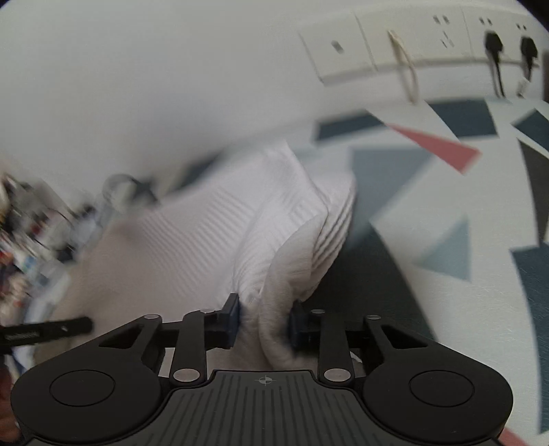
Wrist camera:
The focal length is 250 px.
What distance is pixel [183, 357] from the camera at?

6.4 centimeters.

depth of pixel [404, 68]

26.4 centimeters.

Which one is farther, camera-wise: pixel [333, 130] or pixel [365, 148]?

Pixel [333, 130].

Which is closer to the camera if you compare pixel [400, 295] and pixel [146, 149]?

Pixel [400, 295].

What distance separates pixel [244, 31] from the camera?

28.4 centimeters.

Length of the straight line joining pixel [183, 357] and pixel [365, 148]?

25.1 centimeters.

